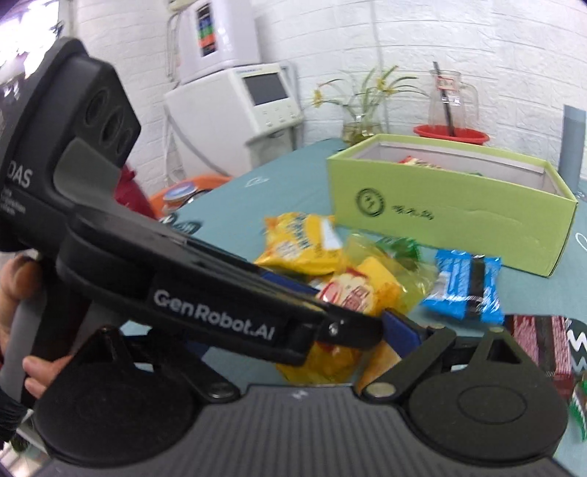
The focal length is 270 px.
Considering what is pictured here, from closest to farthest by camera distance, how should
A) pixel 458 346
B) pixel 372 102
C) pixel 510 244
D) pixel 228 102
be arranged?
pixel 458 346 < pixel 510 244 < pixel 372 102 < pixel 228 102

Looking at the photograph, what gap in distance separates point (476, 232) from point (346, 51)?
27.03 inches

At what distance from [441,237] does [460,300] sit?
10.1 centimetres

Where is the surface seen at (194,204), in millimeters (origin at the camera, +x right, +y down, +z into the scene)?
(-203, -74, 494)

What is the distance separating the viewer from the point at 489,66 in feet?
1.501

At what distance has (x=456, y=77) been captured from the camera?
0.462 meters

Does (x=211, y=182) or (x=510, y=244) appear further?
(x=211, y=182)

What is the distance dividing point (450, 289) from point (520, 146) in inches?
24.73

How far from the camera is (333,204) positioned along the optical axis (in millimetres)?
332

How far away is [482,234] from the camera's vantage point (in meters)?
0.238

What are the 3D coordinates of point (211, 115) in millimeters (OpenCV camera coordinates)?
(-279, -400, 756)

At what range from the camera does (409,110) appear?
0.656m

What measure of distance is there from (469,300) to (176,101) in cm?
102.2

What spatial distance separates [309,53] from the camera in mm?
707

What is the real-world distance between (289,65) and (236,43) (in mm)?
201

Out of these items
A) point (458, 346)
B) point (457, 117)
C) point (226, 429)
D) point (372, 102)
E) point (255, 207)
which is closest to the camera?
point (226, 429)

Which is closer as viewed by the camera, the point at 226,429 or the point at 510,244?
the point at 226,429

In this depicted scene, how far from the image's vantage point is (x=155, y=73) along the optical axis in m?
0.834

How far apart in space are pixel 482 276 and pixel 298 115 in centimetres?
78.2

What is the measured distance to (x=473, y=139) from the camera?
468 mm

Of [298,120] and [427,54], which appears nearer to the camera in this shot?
[427,54]

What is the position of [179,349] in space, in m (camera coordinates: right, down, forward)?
(-0.036, 0.032, 0.071)

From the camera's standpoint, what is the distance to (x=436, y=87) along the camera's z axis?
50.2 cm
